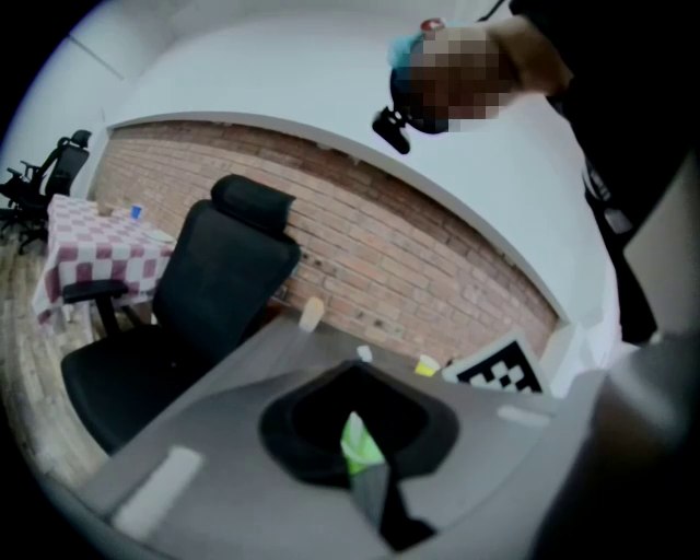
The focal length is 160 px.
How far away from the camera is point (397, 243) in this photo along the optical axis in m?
0.63

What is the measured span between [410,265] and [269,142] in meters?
0.82

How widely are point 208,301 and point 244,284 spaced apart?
147 millimetres

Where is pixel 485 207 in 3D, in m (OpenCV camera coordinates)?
(0.523, -0.280, 0.501)

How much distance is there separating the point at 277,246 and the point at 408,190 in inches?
21.80

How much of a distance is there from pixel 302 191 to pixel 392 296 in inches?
21.75

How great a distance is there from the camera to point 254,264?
19.10 inches

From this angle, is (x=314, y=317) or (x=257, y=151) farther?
(x=257, y=151)

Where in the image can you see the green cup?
(356, 443)

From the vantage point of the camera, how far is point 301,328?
0.50 m

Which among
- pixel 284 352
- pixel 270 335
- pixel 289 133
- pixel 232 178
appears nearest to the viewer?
pixel 284 352

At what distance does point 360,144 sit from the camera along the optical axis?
1.543 ft

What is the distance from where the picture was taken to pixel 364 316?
2.128 ft

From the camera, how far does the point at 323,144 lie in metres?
0.56

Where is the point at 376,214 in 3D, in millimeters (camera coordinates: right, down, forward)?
(107, -254, 617)

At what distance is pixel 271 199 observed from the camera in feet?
1.59

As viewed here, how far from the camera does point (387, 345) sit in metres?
0.66

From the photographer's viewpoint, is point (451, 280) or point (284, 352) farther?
point (451, 280)
